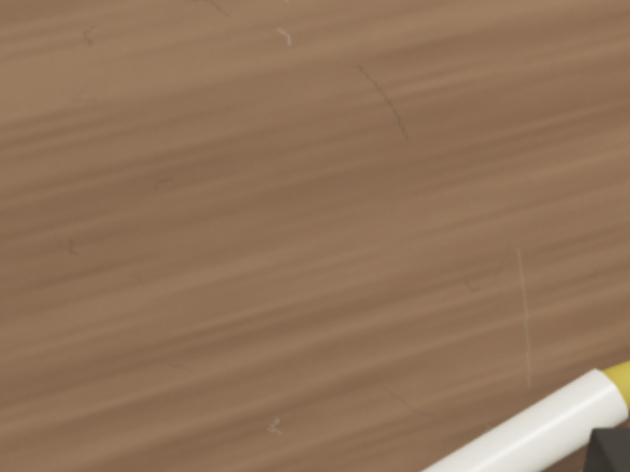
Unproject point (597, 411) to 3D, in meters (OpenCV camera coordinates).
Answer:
(0.048, 0.030, 0.179)

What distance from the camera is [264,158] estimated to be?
159 mm

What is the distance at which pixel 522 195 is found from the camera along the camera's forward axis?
17.5 cm

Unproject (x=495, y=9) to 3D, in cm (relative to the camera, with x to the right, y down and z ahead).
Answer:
(2.9, -3.6, 16.5)

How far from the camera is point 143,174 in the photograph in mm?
154

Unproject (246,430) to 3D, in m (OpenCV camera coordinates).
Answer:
(-0.011, 0.032, 0.170)

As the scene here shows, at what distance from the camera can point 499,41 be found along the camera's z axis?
0.167m

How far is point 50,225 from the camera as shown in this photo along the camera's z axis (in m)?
0.151

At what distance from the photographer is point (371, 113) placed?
163mm

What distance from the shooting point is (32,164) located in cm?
14.8

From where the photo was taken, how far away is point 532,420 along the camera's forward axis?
7.04 inches

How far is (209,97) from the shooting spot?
0.154 meters
